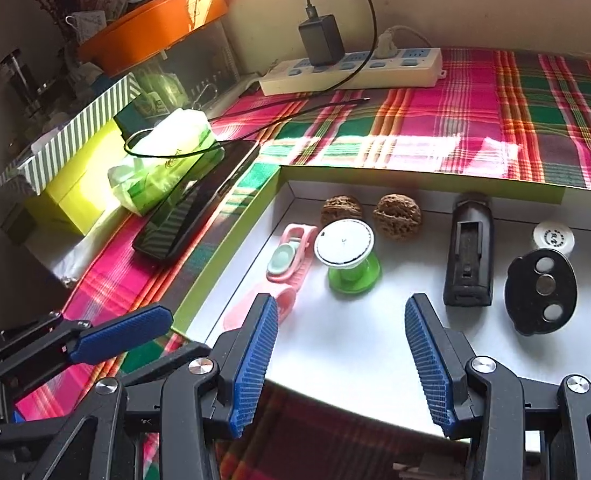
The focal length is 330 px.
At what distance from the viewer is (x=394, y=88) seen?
34.8 centimetres

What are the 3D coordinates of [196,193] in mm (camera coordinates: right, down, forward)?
(-99, -44, 318)

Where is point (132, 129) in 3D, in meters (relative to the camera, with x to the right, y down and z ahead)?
(-0.292, -0.185, 0.509)

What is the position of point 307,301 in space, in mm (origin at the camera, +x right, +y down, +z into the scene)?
(7, 38, 202)

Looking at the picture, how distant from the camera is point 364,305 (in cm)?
18.6

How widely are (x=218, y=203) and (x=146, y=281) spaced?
9.9 centimetres

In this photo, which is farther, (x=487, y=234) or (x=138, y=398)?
(x=487, y=234)

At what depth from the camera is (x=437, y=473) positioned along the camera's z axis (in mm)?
106

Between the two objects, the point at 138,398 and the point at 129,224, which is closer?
the point at 138,398

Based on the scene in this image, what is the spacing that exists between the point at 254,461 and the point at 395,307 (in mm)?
119

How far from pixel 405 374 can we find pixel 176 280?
7.54 inches

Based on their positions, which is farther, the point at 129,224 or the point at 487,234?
the point at 129,224

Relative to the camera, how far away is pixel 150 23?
14.09 inches

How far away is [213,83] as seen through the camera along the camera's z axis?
517mm

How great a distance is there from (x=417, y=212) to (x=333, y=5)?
406 millimetres

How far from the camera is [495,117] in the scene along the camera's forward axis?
0.836 ft

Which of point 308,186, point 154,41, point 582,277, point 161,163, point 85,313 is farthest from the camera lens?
point 154,41

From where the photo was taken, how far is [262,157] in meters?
0.335

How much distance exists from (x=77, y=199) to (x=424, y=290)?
0.419m

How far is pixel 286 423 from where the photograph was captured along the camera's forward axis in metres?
0.158

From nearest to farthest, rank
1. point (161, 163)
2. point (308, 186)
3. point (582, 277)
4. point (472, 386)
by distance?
point (472, 386)
point (582, 277)
point (308, 186)
point (161, 163)

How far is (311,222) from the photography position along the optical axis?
246 millimetres

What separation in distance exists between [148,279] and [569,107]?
0.441 m
